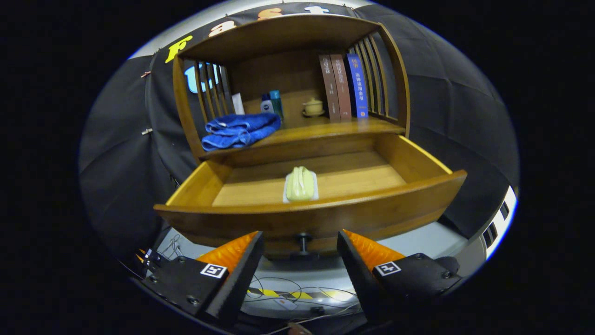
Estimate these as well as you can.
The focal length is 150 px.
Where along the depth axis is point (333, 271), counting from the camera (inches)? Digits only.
10.0
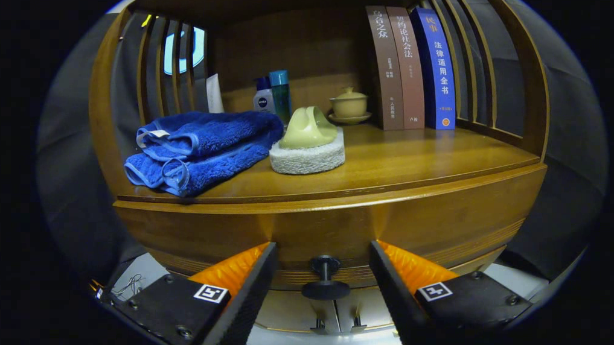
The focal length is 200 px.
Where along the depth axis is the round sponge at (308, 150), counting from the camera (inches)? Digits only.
6.5
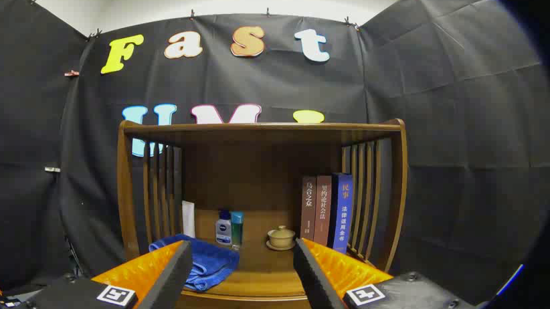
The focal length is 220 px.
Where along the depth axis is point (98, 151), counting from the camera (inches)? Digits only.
36.5
